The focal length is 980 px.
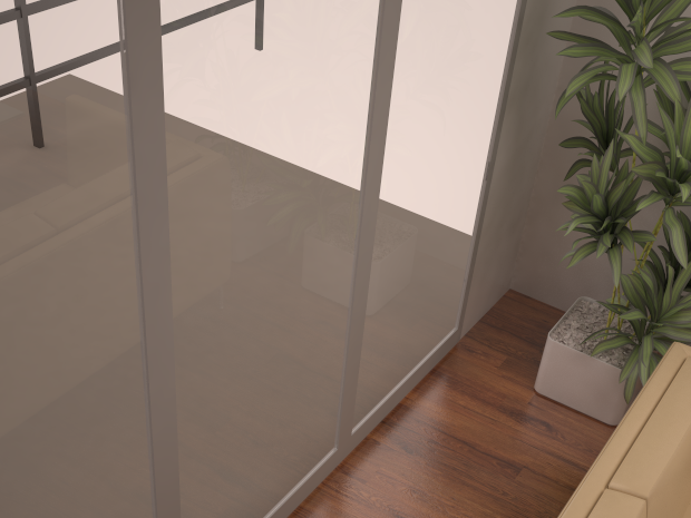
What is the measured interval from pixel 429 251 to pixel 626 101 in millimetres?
1199

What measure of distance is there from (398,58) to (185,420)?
4.12 ft

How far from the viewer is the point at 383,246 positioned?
350cm

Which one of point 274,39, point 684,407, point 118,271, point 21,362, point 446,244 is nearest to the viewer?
point 21,362

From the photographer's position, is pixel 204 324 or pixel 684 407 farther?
pixel 684 407

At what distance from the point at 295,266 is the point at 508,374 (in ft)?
5.97

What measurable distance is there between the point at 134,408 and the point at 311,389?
987 mm

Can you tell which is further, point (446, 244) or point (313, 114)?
point (446, 244)

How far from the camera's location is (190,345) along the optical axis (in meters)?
2.63

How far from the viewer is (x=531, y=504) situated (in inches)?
149

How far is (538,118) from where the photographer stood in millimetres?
4470

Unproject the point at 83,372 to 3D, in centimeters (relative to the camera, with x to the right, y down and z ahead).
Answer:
(-60, 26, 228)

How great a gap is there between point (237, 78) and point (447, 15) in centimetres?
109

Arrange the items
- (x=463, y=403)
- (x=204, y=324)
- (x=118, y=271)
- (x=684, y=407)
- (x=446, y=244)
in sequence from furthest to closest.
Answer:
(x=463, y=403) → (x=446, y=244) → (x=684, y=407) → (x=204, y=324) → (x=118, y=271)

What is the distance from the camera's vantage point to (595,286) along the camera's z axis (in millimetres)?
4809

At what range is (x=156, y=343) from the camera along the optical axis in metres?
2.48

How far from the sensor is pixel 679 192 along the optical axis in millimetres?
3565

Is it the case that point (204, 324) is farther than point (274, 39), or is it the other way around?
point (204, 324)

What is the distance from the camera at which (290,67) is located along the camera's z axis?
8.51 ft

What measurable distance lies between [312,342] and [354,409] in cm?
65

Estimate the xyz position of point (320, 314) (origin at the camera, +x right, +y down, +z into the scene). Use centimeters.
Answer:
(-8, 18, 325)

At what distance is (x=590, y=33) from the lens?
14.2ft

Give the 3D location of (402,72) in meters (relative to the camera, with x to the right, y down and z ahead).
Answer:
(0.18, -0.56, 3.14)
